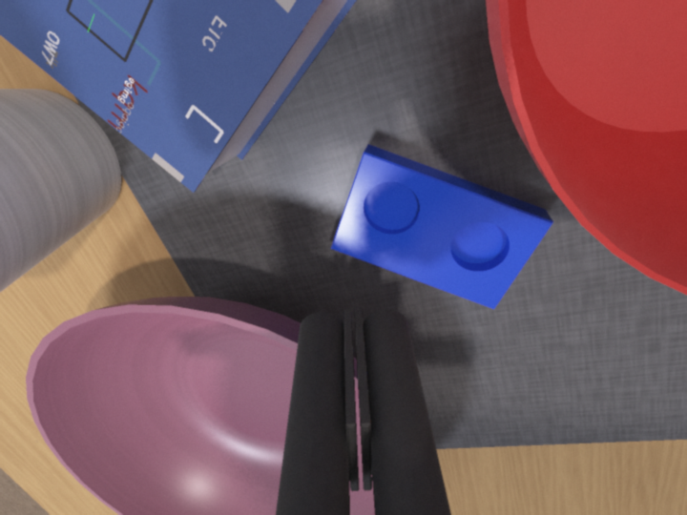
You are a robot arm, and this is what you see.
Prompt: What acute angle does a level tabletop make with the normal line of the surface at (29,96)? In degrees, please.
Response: 6°

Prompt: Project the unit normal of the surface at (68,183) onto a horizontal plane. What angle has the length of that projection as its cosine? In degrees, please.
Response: 6°

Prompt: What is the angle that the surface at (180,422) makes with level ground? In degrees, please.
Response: 32°

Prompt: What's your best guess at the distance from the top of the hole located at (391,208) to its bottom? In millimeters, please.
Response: 4 mm

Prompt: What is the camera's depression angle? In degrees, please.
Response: 58°

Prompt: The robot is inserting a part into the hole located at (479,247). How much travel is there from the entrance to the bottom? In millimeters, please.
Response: 6 mm

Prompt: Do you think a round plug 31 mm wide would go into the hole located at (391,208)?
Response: no

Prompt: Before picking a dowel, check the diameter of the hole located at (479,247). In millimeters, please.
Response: 19 mm

